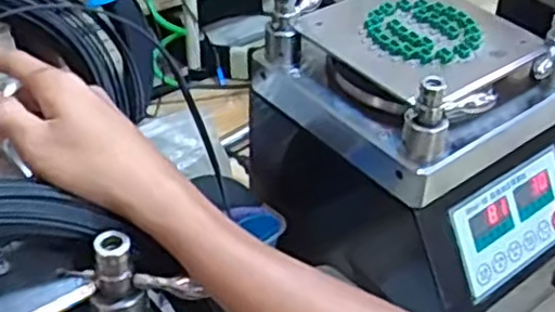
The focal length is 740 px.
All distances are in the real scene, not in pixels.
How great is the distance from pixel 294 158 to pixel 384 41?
0.541 ft

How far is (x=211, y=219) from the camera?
1.322 feet

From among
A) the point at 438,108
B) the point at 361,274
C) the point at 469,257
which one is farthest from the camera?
the point at 361,274

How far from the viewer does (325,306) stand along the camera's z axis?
0.37 meters

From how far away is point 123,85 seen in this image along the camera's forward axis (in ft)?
2.89

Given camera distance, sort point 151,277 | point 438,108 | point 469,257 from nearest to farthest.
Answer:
point 151,277
point 438,108
point 469,257

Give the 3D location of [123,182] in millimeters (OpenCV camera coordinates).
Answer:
(-84, 14, 410)

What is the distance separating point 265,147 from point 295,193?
56 millimetres

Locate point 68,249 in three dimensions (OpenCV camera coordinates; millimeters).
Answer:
(-120, 54, 440)

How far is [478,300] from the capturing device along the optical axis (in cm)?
62.4

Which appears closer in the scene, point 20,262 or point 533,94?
point 20,262

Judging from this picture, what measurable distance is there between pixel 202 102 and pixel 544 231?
0.53 metres

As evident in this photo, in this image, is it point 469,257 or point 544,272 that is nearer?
point 469,257

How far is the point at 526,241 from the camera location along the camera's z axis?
0.66 meters

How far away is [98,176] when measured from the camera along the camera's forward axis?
1.355ft

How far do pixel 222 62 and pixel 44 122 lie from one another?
640 mm

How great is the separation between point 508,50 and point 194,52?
20.98 inches

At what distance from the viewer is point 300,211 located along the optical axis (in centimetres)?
73.6

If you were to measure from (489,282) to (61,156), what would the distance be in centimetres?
38.7

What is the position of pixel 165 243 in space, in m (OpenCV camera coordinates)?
(-0.061, 0.047, 0.410)

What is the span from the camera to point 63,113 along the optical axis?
434 millimetres

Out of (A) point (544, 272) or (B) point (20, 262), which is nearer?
(B) point (20, 262)

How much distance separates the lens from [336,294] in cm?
37.6
